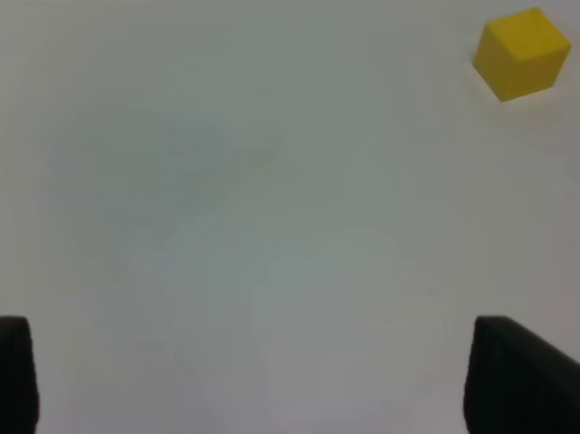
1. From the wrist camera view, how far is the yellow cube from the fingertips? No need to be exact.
36 cm
